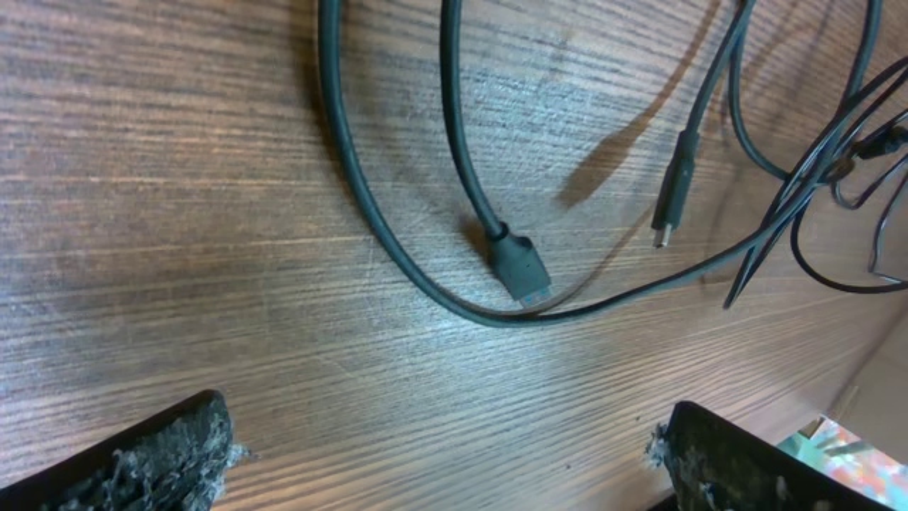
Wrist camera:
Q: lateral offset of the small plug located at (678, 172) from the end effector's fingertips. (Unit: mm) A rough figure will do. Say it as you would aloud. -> seventy-eight millimetres right
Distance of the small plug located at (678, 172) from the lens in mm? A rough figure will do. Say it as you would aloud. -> one hundred fifty-eight millimetres
